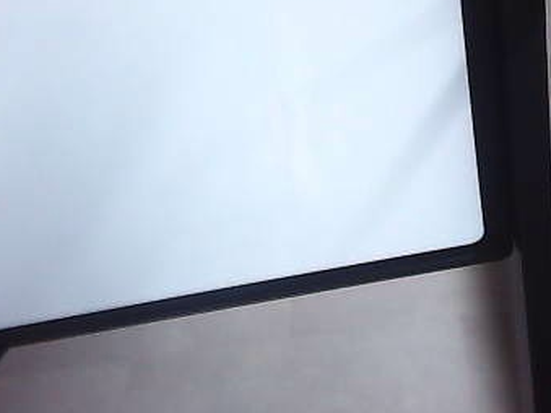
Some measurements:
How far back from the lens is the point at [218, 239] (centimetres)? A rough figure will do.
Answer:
The camera is 45 cm from the point at [218, 239].
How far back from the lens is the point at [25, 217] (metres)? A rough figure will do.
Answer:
The camera is 0.44 m from the point at [25, 217].
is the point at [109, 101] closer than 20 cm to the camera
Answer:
No
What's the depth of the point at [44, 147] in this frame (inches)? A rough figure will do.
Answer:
Roughly 16 in.
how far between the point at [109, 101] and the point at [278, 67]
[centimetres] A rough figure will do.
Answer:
roughly 9 cm
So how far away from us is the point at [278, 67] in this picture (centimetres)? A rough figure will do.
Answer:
38 cm or so.
